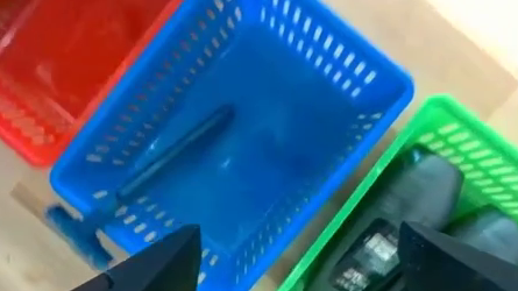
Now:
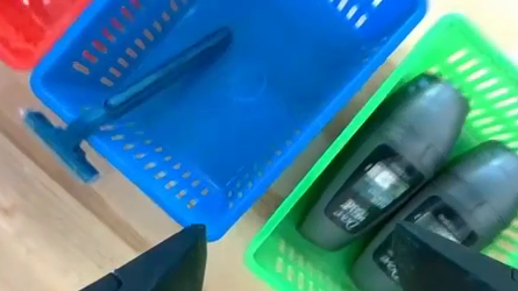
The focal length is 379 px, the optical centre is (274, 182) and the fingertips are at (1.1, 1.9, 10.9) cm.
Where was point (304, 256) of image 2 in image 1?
out of view
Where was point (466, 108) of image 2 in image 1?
[460, 177]
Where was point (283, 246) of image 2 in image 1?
out of view
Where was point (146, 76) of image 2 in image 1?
[154, 162]
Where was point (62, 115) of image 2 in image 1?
[79, 208]
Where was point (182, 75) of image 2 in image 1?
[188, 153]
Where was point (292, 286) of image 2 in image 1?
out of view
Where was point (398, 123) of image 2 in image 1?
[391, 199]
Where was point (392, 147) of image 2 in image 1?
[388, 220]
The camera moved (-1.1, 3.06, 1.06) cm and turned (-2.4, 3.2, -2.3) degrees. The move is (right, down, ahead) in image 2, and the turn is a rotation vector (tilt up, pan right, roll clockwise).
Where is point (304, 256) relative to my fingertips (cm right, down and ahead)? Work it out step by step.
Same point in image 1: out of view, so can't triangulate
Depth by eye: about 23.0 cm
Right of the camera = (x - centre x) * depth / focal length = (304 - 274) * 23.0 / 379 = 1.8 cm
Down from the camera = (y - centre y) * depth / focal length = (256 - 182) * 23.0 / 379 = 4.5 cm
From the fingertips = (right, down, depth) - fingertips = (1.8, 4.5, 23.0) - (1.1, 1.9, 10.9) = (0.7, 2.6, 12.1) cm
Is that point where the fingertips would close? no
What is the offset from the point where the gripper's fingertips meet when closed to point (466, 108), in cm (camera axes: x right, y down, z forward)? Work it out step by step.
Same point in image 1: (460, 177)
Lens distortion: small
Corrected for the turn = (460, 177) rotated by (2.4, -3.2, 2.3) degrees = (435, 168)
Disparity in y = 168 - 108 = 60 px
Pixels from centre = 168 - 182 = -14 px
Depth = (focal length * move down - pixels from centre * move ahead) / disparity = (379 * 3.06 - (-14) * 1.06) / 60 = (1159.74 - (-14.84)) / 60 = 1174.58 / 60 = 19.6 cm
Right of the camera = (x - centre x) * depth / focal length = (466 - 274) * 19.6 / 379 = 9.9 cm
Down from the camera = (y - centre y) * depth / focal length = (108 - 182) * 19.6 / 379 = -3.8 cm
From the fingertips = (right, down, depth) - fingertips = (9.9, -3.8, 19.6) - (1.1, 1.9, 10.9) = (8.8, -5.7, 8.7) cm
Is that point where the fingertips would close? no
